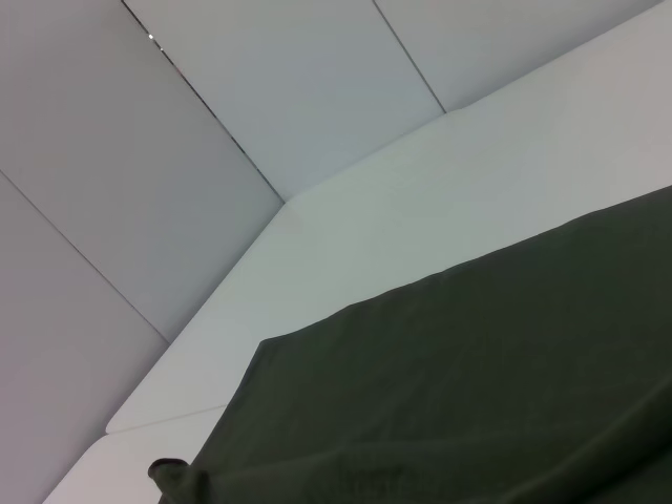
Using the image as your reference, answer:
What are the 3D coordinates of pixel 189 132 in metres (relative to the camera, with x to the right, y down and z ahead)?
(-0.278, -0.221, 1.163)

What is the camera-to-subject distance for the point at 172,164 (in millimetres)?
1119

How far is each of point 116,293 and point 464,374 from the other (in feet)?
2.243

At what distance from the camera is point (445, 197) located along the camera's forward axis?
0.744 metres

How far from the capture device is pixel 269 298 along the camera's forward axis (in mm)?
872

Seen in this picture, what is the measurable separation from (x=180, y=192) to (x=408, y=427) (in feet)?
2.571

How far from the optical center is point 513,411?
386 mm

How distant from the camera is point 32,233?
909mm

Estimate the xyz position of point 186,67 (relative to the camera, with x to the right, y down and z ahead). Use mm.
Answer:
(-284, -341, 1171)

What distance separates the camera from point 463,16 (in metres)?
0.915

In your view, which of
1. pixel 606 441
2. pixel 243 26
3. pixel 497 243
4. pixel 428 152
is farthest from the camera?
pixel 243 26

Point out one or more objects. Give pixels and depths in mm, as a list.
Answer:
- shirt (473, 389): 429 mm

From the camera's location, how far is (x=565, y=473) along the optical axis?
1.058 ft

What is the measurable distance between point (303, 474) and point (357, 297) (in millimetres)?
236

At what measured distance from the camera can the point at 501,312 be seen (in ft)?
1.570

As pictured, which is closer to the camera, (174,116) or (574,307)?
(574,307)

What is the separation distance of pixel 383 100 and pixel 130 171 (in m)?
0.434

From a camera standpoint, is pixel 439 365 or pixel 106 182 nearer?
pixel 439 365
